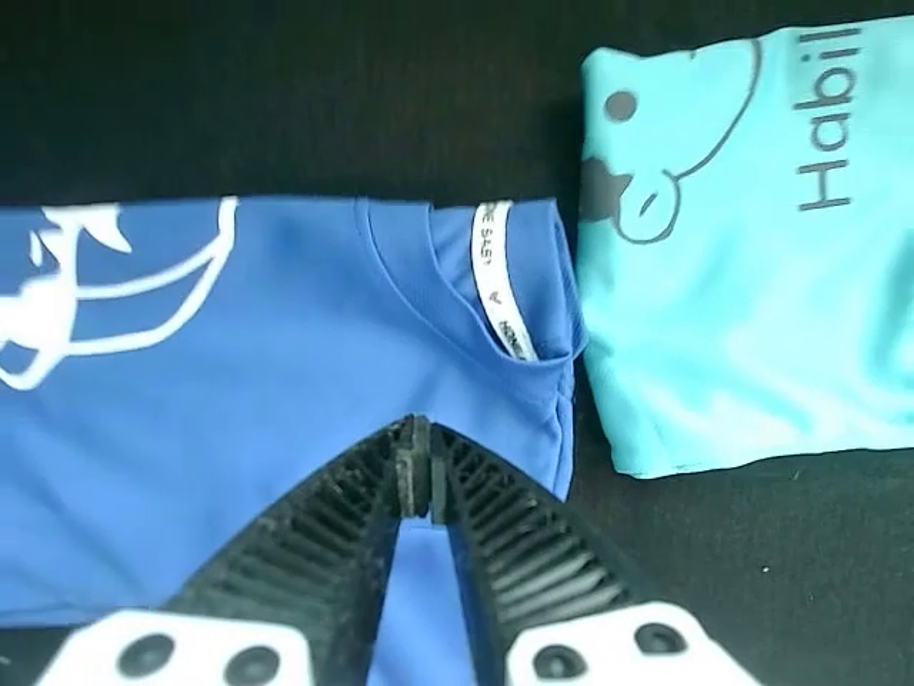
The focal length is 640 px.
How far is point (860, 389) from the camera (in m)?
0.220
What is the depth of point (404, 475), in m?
0.121
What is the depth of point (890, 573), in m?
0.263
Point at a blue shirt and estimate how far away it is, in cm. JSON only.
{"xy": [216, 372], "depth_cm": 23.5}
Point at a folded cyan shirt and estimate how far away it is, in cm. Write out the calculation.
Pixel: (743, 273)
Edge pixels: (745, 39), (745, 463)
Apparent size = 463 - 39 = 424 px
True size ~ 14.0 cm
Distance = focal length * true size / apparent size = 640 * 14.0 / 424 = 21.1 cm
